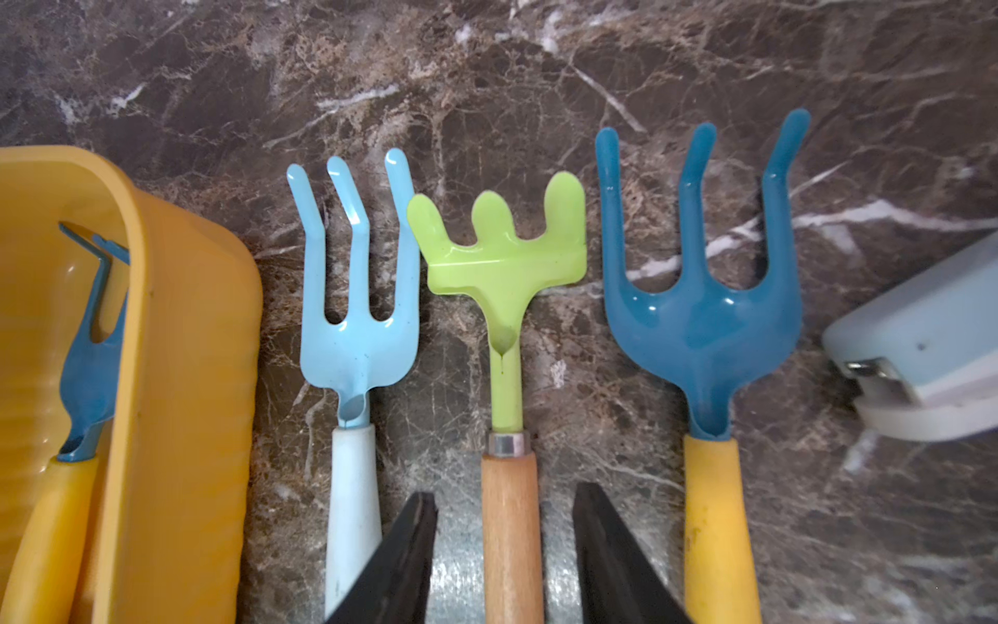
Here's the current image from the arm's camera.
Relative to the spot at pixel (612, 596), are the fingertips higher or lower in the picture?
Higher.

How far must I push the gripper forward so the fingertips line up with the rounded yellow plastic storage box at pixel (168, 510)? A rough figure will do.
Approximately 20 mm.

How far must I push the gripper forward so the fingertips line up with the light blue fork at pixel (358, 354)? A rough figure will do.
Approximately 75 mm.

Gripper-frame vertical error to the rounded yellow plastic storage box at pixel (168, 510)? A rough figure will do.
Down 29 mm.

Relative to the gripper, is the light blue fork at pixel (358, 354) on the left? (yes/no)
Yes.

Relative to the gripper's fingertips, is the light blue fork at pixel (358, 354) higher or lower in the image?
Higher.

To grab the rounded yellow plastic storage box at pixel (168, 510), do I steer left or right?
Left.

